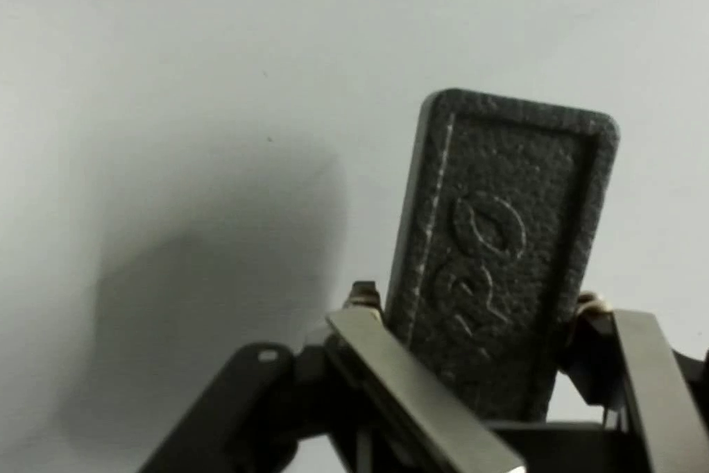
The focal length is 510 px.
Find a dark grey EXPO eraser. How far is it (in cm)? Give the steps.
Pixel: (512, 157)
Edge pixels: (398, 237), (582, 273)
Apparent size = sqrt((582 - 398)**2 + (273 - 237)**2) = 187 px
Physical size ~ 4.9 cm
Distance from the camera = focal length * physical size / apparent size = 510 * 4.9 / 187 = 13.4 cm
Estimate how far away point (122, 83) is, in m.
0.18
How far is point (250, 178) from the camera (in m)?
0.19
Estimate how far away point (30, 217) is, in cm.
19.0
